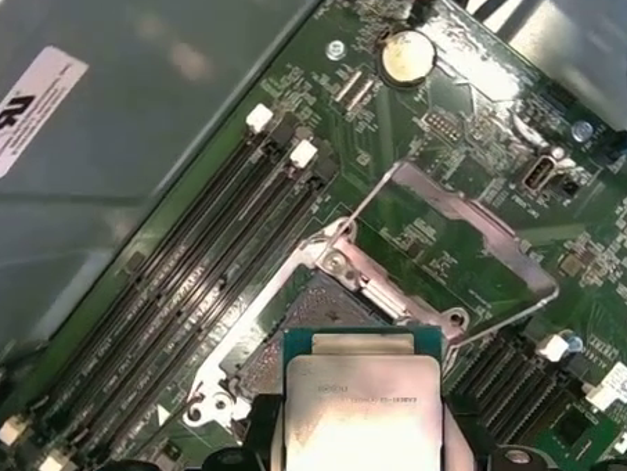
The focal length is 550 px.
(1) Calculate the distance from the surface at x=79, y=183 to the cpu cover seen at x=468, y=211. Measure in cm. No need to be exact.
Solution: 14 centimetres
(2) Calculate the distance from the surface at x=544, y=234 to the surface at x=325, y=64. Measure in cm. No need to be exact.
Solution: 11 centimetres
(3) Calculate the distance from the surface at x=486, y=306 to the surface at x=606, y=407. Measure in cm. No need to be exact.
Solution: 6 centimetres
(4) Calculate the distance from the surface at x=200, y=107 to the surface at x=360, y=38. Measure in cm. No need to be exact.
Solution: 7 centimetres
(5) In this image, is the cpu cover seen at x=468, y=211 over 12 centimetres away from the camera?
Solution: Yes
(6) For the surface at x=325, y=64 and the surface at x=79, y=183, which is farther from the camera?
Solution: The surface at x=325, y=64
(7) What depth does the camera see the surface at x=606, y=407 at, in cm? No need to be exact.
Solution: 21 centimetres
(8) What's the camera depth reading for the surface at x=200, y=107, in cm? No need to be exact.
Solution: 19 centimetres
